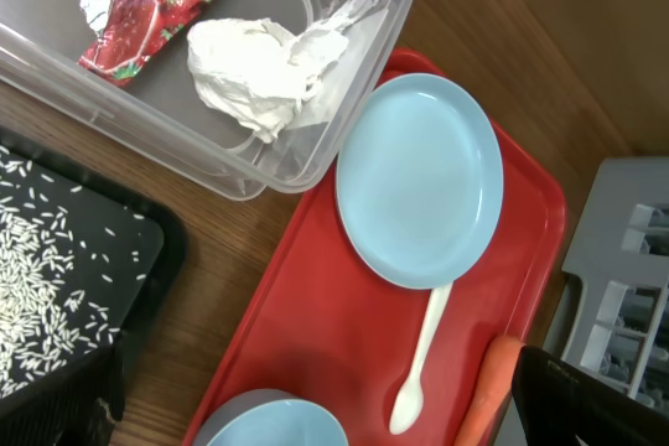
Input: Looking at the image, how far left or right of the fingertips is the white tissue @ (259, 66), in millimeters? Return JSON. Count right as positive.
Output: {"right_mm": -37}
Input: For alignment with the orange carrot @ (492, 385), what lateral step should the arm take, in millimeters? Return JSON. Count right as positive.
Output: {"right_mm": 169}
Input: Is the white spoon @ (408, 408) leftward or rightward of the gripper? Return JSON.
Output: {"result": "right"}
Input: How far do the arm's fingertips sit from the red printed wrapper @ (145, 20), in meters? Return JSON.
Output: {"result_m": 0.244}
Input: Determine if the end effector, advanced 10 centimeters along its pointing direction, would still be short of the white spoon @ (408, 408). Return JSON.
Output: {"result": true}
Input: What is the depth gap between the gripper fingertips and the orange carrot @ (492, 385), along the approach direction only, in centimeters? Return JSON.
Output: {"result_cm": 21.5}
